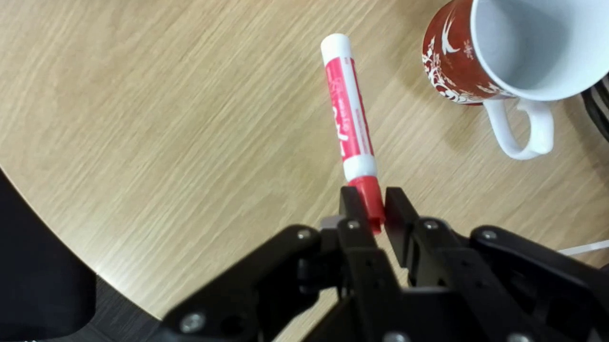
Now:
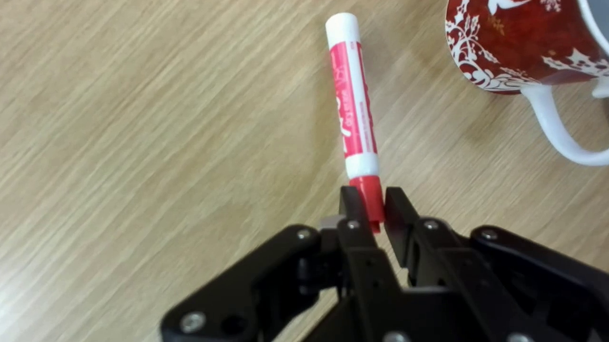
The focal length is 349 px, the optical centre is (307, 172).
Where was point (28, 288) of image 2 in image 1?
[147, 252]
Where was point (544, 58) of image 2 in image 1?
[478, 86]
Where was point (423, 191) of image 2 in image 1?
[413, 182]
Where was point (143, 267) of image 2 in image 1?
[216, 239]
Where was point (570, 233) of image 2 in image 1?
[542, 212]
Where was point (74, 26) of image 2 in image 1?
[168, 83]
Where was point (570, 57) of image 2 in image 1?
[490, 86]
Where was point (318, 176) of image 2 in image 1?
[332, 173]
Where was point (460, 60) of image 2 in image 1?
[435, 82]
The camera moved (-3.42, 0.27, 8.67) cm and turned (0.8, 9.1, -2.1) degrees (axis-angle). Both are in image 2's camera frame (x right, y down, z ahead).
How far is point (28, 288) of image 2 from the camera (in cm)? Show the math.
In image 1: (147, 252)
Lens distortion: small
Corrected for the turn = (147, 252) rotated by (-0.8, -9.1, 2.1) degrees = (70, 257)
Parallax in x = 70 - 28 = 42 px
Pixels from centre = 70 - 307 = -237 px
Depth = (focal length * move right - pixels from centre * move ahead) / parallax = (349 * (-3.42) - (-237) * 8.67) / 42 = (-1193.58 - (-2054.79)) / 42 = 861.21 / 42 = 20.5 cm
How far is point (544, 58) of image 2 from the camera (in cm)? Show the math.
In image 1: (478, 86)
Lens distortion: small
Corrected for the turn = (478, 86) rotated by (-0.8, -9.1, 2.1) degrees = (416, 101)
Parallax in x = 416 - 544 = -128 px
Pixels from centre = 416 - 307 = 109 px
Depth = (focal length * move right - pixels from centre * move ahead) / parallax = (349 * (-3.42) - 109 * 8.67) / (-128) = (-1193.58 - 945.03) / (-128) = -2138.61 / (-128) = 16.7 cm
